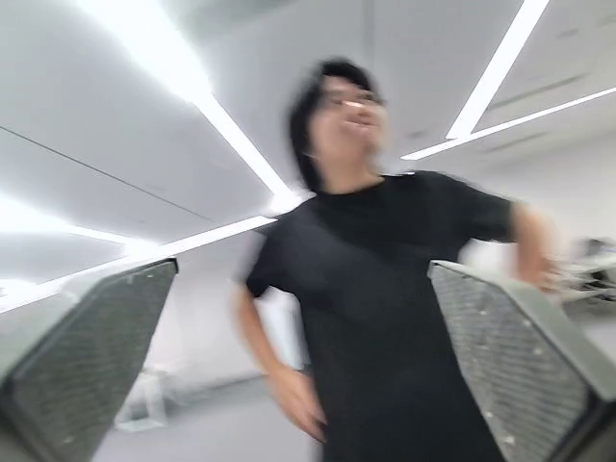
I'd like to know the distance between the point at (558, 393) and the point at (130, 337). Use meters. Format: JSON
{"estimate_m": 0.095}
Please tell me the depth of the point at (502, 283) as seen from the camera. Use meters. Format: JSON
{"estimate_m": 0.068}
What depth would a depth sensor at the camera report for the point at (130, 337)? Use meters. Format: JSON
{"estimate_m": 0.077}
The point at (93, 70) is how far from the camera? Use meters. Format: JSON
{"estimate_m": 1.706}
